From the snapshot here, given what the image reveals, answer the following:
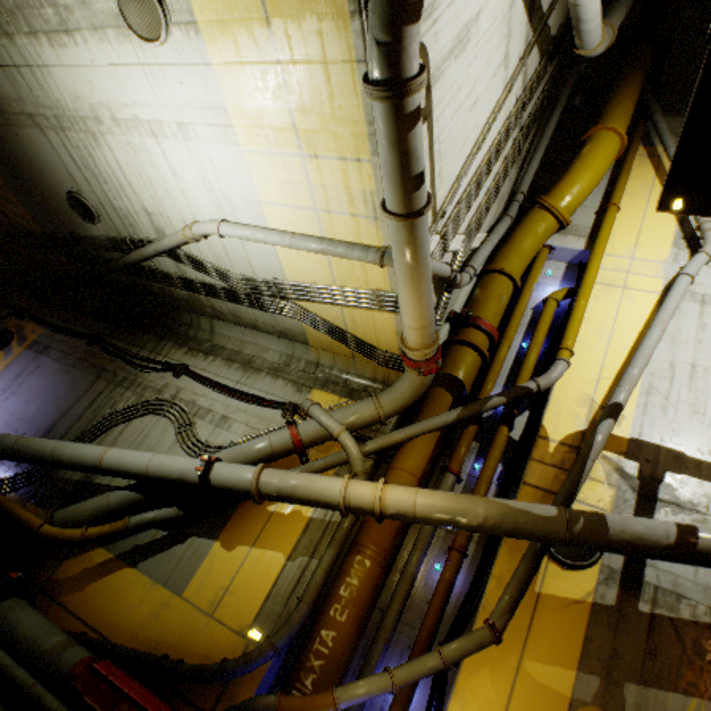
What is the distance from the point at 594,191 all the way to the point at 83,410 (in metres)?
13.3

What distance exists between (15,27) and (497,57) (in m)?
7.94

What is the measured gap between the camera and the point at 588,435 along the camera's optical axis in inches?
349

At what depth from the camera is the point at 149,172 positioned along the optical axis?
8.66 metres

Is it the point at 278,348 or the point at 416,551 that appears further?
the point at 278,348

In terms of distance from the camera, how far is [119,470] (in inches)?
335

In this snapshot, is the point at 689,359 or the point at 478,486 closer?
the point at 478,486

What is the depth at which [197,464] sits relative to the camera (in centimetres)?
825

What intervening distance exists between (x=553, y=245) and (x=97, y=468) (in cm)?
1069

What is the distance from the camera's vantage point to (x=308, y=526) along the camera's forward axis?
28.1 feet

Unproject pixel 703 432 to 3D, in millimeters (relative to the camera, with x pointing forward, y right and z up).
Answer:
(8621, 5590, -1250)

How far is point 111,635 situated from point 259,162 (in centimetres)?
774

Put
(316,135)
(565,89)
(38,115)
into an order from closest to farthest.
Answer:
(316,135), (38,115), (565,89)

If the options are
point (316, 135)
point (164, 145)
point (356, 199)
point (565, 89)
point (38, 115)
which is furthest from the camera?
point (565, 89)

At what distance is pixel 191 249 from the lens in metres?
9.93

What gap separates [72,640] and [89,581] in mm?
1670

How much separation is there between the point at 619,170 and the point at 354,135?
927 centimetres

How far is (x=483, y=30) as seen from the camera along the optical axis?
826 cm

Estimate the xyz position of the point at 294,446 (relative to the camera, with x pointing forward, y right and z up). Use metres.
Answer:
(8.82, -1.10, -1.60)

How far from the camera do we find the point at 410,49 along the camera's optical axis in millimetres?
4874

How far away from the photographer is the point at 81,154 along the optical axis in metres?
9.17

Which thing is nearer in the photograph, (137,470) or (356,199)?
(356,199)

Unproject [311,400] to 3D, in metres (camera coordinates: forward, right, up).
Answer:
(9.37, -0.85, -0.84)
